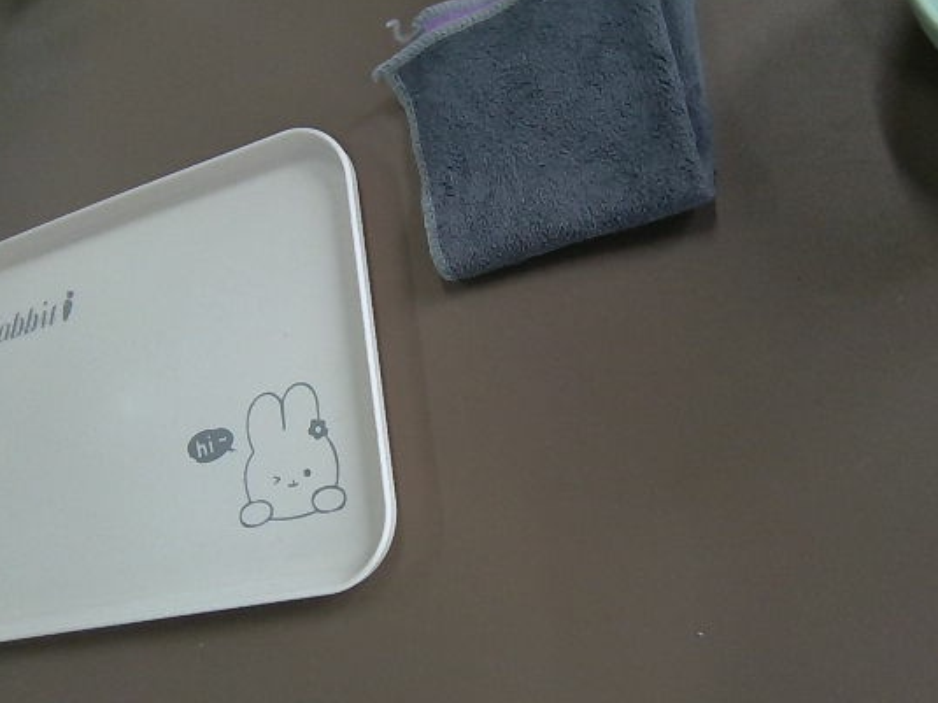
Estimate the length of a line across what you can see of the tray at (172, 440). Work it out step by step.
Real size ≈ 22.3 cm
Edges: (129, 191), (180, 612)
Size in the image = √((180 − 129)² + (612 − 191)²) = 424 px
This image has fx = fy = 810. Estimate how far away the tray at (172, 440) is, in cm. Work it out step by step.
Depth = focal length × real size / size in the image = 810 × 22.3 / 424 = 42.6 cm
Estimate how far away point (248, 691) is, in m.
0.379
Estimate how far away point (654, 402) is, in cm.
32.4
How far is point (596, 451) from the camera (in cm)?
33.0
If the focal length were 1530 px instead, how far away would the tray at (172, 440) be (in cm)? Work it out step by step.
Depth = focal length × real size / size in the image = 1530 × 22.3 / 424 = 80.5 cm
